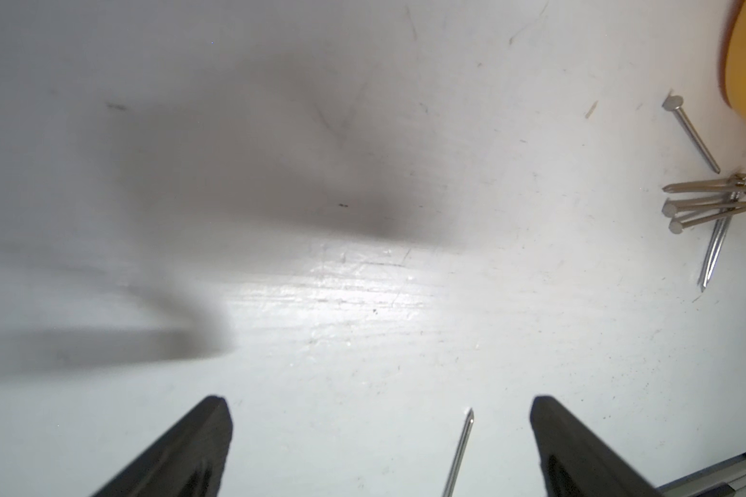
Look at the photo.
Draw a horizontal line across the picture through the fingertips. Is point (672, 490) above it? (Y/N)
N
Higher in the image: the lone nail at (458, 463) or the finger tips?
the finger tips
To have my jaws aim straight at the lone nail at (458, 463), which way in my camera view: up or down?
down
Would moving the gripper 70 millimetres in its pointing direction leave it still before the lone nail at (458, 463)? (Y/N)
N
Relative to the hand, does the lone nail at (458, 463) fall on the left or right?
right
